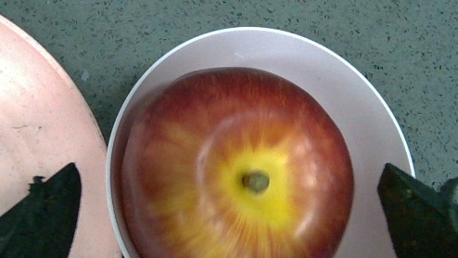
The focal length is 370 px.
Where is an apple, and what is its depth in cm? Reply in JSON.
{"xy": [236, 174], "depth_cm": 10.3}
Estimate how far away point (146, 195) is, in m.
0.107
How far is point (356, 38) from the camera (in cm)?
22.2
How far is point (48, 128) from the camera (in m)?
0.159
